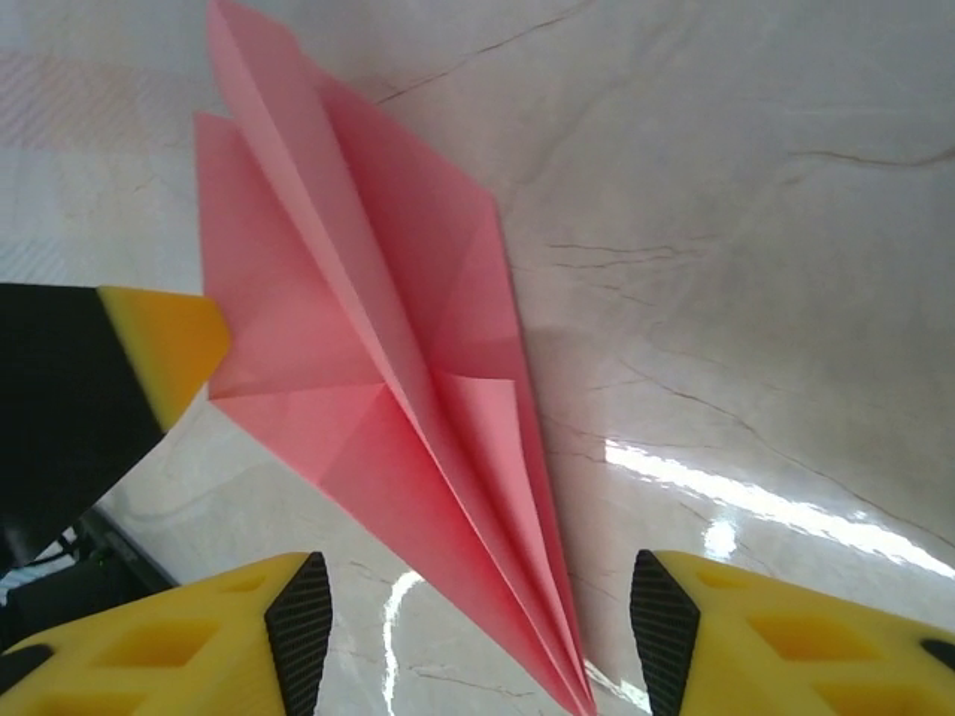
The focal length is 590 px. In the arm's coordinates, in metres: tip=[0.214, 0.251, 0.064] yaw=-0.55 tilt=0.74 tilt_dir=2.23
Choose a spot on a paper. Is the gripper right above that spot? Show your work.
Paper: at (346, 394)
Where the gripper would land: (639, 471)
Offset right in the picture: about -0.078 m
Offset up in the picture: about 0.009 m
Picture right, in the arm's axes = (cos(yaw), sin(yaw)) = (cos(-0.55), sin(-0.55)) = (0.853, -0.523)
Picture up, in the arm's axes = (-sin(yaw), cos(yaw)) = (0.523, 0.853)
Move = offset right * picture right + offset up * picture up = -0.078 * (0.853, -0.523) + 0.009 * (0.523, 0.853) = (-0.062, 0.048) m
Target = tip + move = (0.214, 0.251) + (-0.062, 0.048) = (0.152, 0.299) m
Length of the move = sqrt((-0.062)^2 + 0.048^2) = 0.078 m
Lined up (within 0.02 m)? 0.078 >= 0.02, so no
